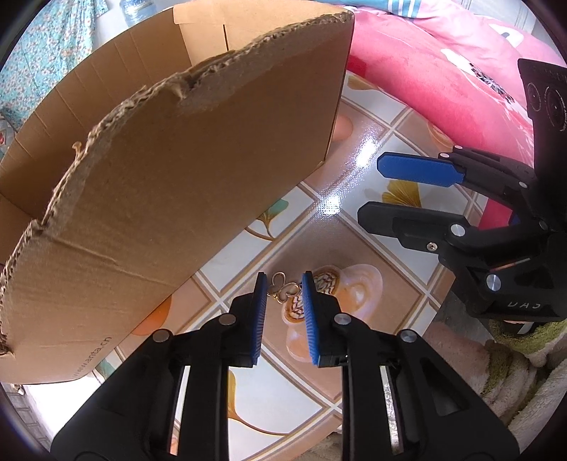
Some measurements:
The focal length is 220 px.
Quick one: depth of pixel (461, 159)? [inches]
4.2
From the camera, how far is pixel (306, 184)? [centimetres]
15.6
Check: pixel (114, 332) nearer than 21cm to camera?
yes
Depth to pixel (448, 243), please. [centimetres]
7.3
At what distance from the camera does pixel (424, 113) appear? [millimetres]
180
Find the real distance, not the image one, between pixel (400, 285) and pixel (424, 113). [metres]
0.188
